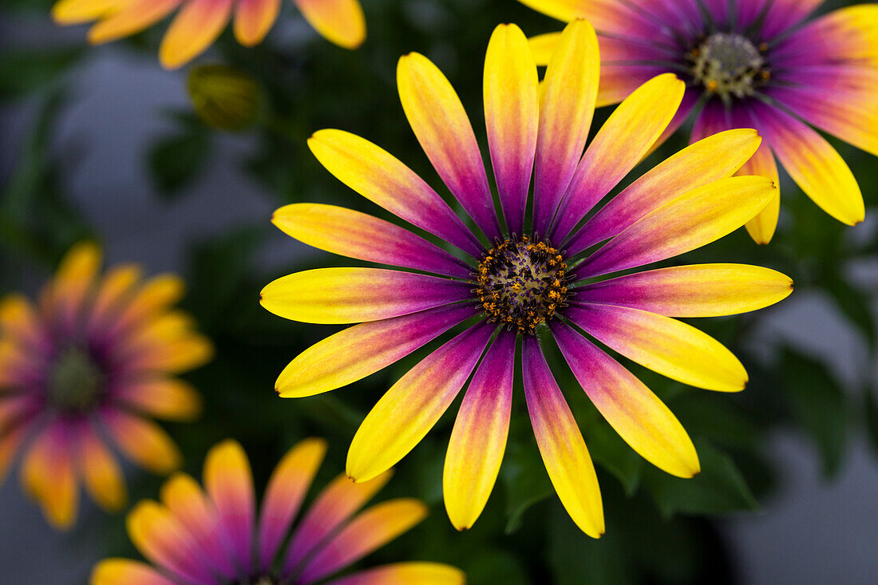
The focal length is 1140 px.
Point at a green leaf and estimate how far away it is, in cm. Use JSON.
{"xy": [816, 406], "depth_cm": 18.9}
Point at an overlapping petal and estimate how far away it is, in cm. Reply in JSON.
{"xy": [692, 289], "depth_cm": 12.8}
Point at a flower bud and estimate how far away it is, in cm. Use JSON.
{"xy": [224, 96], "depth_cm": 17.0}
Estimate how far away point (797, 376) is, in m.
0.194
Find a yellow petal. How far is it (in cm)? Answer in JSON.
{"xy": [358, 294], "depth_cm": 13.4}
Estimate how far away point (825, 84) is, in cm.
14.7
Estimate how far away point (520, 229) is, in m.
0.149
